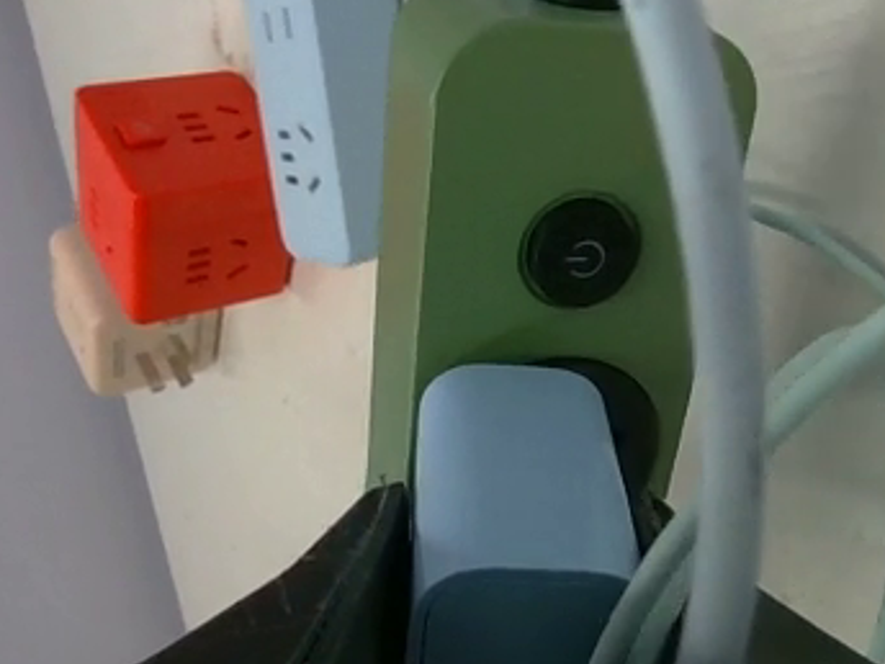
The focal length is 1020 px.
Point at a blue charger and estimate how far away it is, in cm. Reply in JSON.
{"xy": [526, 544], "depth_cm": 11.8}
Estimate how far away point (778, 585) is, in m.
0.209
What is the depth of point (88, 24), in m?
0.500
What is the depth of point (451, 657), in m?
0.120
